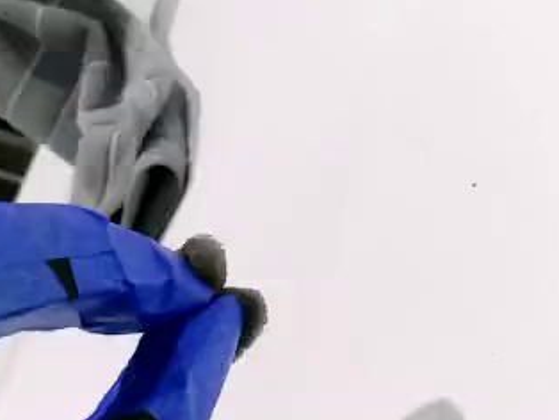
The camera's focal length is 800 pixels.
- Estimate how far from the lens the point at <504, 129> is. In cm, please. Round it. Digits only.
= 16
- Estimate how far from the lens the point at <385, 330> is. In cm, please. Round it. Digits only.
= 18
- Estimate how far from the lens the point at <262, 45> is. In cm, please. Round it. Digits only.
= 30
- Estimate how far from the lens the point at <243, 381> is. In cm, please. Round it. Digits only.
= 23
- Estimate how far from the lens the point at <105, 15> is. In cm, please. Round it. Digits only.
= 42
